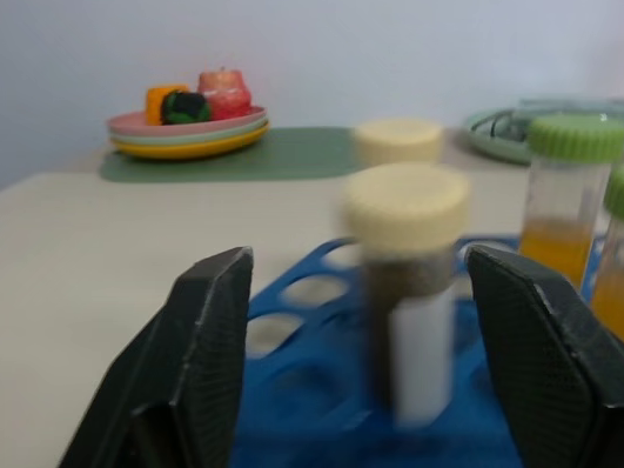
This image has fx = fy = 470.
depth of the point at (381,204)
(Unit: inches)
Approx. 4.2 inches
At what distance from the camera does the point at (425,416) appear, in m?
Approx. 0.126 meters
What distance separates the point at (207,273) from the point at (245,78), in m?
Approx. 0.612 meters
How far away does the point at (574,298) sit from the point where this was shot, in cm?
Approx. 7.2 centimeters
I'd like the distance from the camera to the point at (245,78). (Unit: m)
Approx. 0.647 meters
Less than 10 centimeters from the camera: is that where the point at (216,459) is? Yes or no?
Yes
